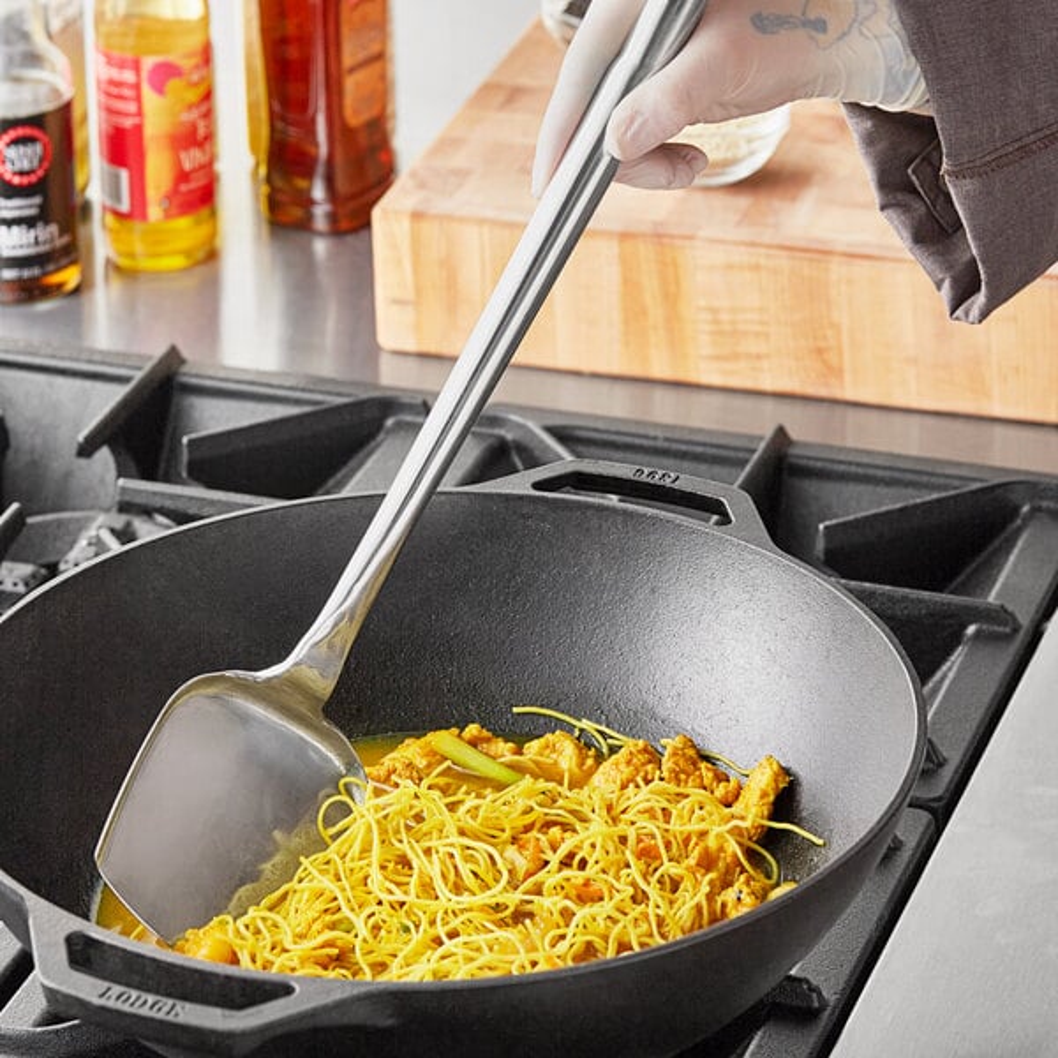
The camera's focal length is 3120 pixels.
**Question:** the bottle label at pixel (156, 133), width
Answer in mm.
**Answer:** roughly 58 millimeters

**Question:** Find the distance between the bottle label at pixel (156, 133) and the spatula blade at pixel (210, 808). Answer in mm.
**Answer:** roughly 575 millimeters

